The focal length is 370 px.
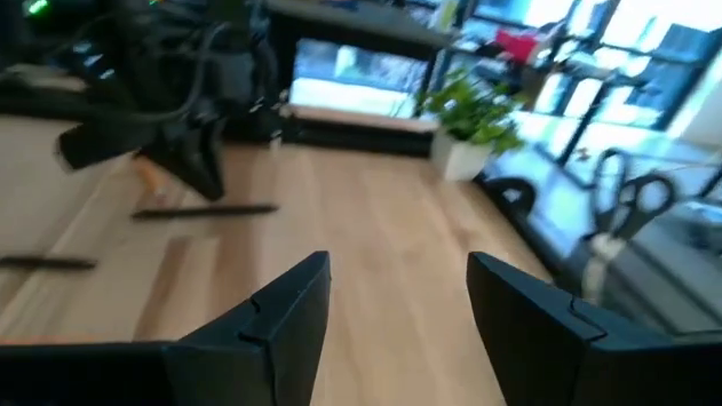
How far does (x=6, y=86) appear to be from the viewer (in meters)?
0.499

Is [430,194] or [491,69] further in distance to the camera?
[491,69]

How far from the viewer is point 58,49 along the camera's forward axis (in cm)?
22.4

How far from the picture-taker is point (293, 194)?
1.507ft

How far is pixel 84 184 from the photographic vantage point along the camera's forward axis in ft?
1.299

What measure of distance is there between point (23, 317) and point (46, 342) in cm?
3.2

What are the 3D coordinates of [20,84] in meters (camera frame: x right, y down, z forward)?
(-0.468, -0.163, 0.513)

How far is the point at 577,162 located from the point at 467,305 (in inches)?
133.38

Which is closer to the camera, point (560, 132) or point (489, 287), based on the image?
point (489, 287)

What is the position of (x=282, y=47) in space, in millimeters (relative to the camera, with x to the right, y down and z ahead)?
(-169, -334, 794)

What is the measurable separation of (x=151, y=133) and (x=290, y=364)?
242 millimetres

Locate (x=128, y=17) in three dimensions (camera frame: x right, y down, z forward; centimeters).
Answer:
(-16.3, -13.0, 26.0)

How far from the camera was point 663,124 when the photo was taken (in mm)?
3946

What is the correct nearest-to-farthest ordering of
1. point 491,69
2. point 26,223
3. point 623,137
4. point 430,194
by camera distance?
1. point 26,223
2. point 430,194
3. point 491,69
4. point 623,137

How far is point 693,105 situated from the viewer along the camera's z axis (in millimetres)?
3760

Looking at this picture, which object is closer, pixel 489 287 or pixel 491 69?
pixel 489 287

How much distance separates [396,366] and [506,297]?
0.237 meters

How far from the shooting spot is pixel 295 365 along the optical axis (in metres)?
0.073

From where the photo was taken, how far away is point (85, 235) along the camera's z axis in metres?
0.340

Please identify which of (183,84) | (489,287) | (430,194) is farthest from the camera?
(430,194)

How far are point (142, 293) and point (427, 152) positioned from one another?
18.11 inches

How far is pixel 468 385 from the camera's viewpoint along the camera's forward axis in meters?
0.290

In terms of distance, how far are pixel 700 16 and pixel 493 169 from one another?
450.6 cm
